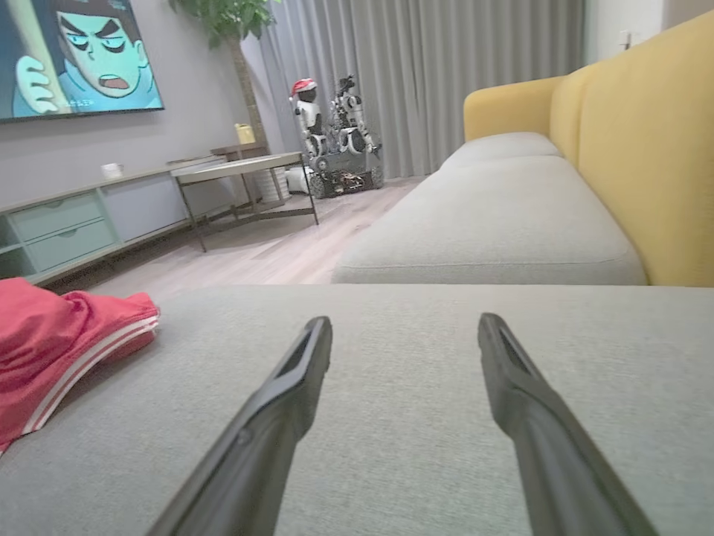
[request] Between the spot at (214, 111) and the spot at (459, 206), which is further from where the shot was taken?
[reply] The spot at (214, 111).
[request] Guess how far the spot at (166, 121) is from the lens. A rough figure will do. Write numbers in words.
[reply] Ten feet.
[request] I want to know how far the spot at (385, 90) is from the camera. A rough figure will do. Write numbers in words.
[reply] Twelve feet.
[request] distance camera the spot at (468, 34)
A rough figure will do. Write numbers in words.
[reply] Eleven feet.
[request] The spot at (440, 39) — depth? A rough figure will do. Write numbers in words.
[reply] Eleven feet.
